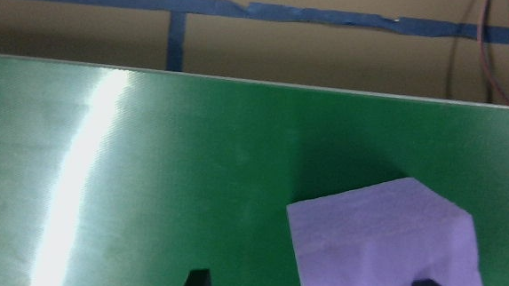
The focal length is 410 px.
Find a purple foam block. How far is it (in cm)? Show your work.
Pixel: (385, 258)
Opposite edges: (300, 282), (478, 250)
Apparent size = √((478 - 300)² + (282 - 250)²) = 181 px
Physical size ≈ 6.3 cm
Distance from the camera = focal length · physical size / apparent size = 410 · 6.3 / 181 = 14.3 cm
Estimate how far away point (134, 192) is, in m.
0.192
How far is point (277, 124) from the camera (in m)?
0.186
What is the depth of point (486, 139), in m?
0.185
